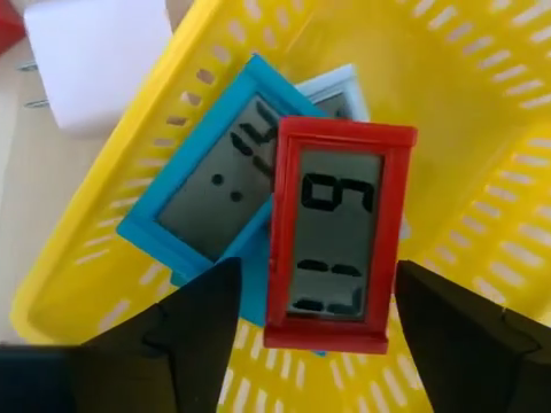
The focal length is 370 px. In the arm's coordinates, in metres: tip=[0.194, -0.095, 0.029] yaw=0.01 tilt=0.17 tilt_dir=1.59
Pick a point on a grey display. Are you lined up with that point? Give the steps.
Grey display: pixel (335, 234)
Going straight down, the gripper lands at: (316, 275)
Error right in the image: about 0.004 m
Error up in the image: about 0.014 m
Image right, in the arm's axes = (cos(yaw), sin(yaw)) = (cos(0.01), sin(0.01)) = (1.000, 0.010)
Image up, in the arm's axes = (-sin(yaw), cos(yaw)) = (-0.010, 1.000)
Move = error right * image right + error up * image up = 0.004 * (1.000, 0.010) + 0.014 * (-0.010, 1.000) = (0.004, 0.014) m
Goal = tip + move = (0.194, -0.095) + (0.004, 0.014) = (0.198, -0.081) m
Length of the move = sqrt(0.004^2 + 0.014^2) = 0.015 m
Lined up (within 0.02 m)? 0.015 < 0.02, so yes
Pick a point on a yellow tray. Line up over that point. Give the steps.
Yellow tray: pixel (509, 150)
Going straight down, the gripper lands at: (316, 275)
Error right in the image: about 0.072 m
Error up in the image: about 0.035 m
Image right, in the arm's axes = (cos(yaw), sin(yaw)) = (cos(0.01), sin(0.01)) = (1.000, 0.010)
Image up, in the arm's axes = (-sin(yaw), cos(yaw)) = (-0.010, 1.000)
Move = error right * image right + error up * image up = 0.072 * (1.000, 0.010) + 0.035 * (-0.010, 1.000) = (0.072, 0.036) m
Goal = tip + move = (0.194, -0.095) + (0.072, 0.036) = (0.266, -0.059) m
Length of the move = sqrt(0.072^2 + 0.036^2) = 0.080 m
Lined up already (within 0.02 m)? 0.080 >= 0.02, so no
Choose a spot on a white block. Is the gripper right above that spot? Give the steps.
White block: pixel (96, 62)
Going straight down, the gripper lands at: (316, 275)
Error right in the image: about -0.065 m
Error up in the image: about 0.062 m
Image right, in the arm's axes = (cos(yaw), sin(yaw)) = (cos(0.01), sin(0.01)) = (1.000, 0.010)
Image up, in the arm's axes = (-sin(yaw), cos(yaw)) = (-0.010, 1.000)
Move = error right * image right + error up * image up = -0.065 * (1.000, 0.010) + 0.062 * (-0.010, 1.000) = (-0.066, 0.061) m
Goal = tip + move = (0.194, -0.095) + (-0.066, 0.061) = (0.128, -0.034) m
Length of the move = sqrt((-0.066)^2 + 0.061^2) = 0.090 m
Lined up (within 0.02 m)? 0.090 >= 0.02, so no
